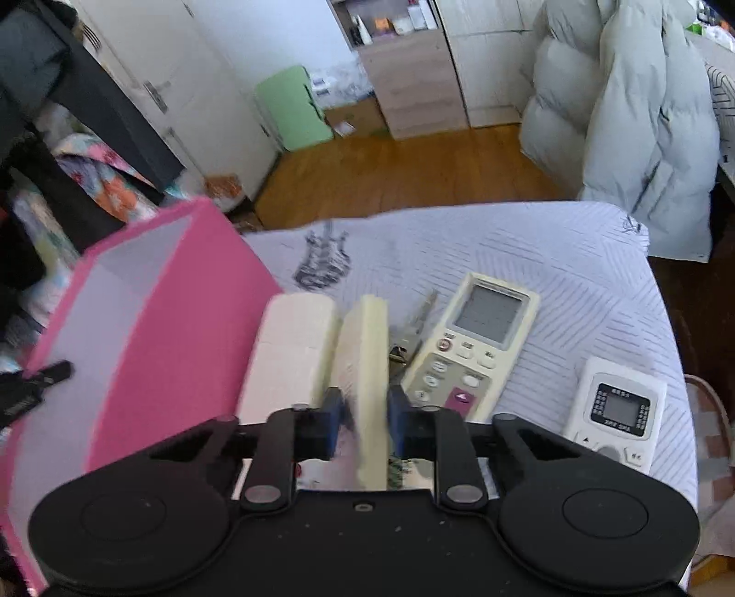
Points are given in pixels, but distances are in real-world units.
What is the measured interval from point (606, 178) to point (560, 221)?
35.1cm

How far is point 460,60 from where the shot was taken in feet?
4.178

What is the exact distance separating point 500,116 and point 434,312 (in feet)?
5.939

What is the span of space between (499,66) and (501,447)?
72.31 inches

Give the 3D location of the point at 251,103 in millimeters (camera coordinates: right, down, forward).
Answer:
(-749, -1458, 1898)

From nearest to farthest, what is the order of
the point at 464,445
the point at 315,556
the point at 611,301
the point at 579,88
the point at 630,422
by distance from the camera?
the point at 315,556, the point at 464,445, the point at 630,422, the point at 611,301, the point at 579,88

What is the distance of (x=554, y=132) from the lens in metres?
0.606

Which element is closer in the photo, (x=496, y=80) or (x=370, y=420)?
(x=370, y=420)

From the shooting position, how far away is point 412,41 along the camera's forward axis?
1247mm

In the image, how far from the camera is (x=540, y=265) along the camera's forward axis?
0.686 feet

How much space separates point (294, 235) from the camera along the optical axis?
31.9 centimetres

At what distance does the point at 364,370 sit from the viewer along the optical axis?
0.453 ft

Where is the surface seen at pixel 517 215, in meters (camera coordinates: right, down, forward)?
(0.120, -0.081, 0.238)

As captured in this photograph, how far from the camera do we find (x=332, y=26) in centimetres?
141.3

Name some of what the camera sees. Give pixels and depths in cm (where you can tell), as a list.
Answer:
- large cream remote [478, 340]: 18.3 cm
- small white remote [616, 409]: 13.2 cm
- wooden floor [414, 175]: 153.5 cm
- bed sheet [574, 276]: 19.5 cm
- grey puffer coat [643, 115]
- cream foam slab [368, 340]

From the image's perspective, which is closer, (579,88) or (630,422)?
(630,422)

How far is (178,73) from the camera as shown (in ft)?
4.225

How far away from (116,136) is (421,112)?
4.930 ft
